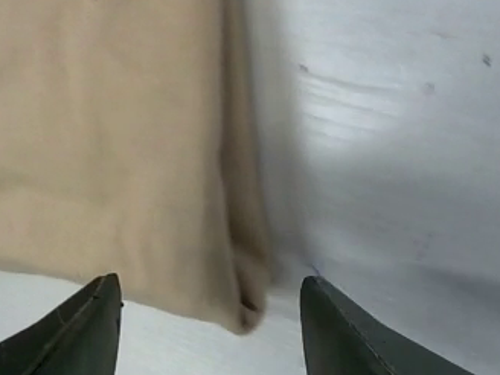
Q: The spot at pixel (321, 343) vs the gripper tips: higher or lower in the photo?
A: lower
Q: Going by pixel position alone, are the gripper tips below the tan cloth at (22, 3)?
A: yes
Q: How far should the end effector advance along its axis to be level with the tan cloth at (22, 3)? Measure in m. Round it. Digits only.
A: 0.12
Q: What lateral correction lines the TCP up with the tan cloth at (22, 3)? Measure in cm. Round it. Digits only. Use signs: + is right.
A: -7
